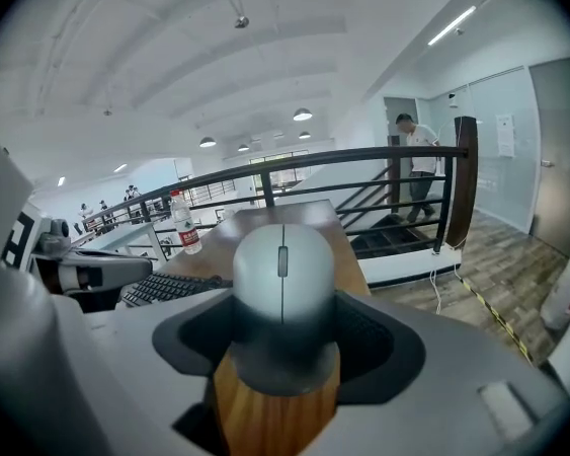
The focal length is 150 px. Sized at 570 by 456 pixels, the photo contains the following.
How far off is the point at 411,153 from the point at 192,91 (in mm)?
4764

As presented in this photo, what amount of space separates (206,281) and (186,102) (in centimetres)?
516.7

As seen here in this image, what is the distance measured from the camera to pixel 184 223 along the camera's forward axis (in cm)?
45.5

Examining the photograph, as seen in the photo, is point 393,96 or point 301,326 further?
point 393,96

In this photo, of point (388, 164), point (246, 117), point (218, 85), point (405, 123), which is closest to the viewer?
point (405, 123)

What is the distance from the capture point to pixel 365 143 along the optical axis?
2.978m

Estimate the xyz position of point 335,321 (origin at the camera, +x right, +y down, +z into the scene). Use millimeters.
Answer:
(31, 57, 84)

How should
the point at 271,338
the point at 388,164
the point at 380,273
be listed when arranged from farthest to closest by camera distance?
the point at 388,164, the point at 380,273, the point at 271,338

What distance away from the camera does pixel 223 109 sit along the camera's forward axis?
3904mm

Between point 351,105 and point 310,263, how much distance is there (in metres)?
4.414

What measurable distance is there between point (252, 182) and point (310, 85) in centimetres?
523.2

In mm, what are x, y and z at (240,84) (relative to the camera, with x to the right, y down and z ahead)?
(-1173, -3691, 2958)

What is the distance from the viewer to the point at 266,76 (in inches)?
110.70

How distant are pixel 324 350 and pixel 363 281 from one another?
0.760ft

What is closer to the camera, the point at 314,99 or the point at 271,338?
the point at 271,338

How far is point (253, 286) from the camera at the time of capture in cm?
7.9

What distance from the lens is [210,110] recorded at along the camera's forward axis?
3.770 metres

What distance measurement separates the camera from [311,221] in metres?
0.604

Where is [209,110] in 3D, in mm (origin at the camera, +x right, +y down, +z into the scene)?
(-2389, -3611, 3741)

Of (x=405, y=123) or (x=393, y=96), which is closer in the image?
(x=405, y=123)

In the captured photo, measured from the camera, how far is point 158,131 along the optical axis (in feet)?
11.500

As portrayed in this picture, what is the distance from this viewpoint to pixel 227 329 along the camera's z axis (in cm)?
7.6

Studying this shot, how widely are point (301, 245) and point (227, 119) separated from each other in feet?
20.107
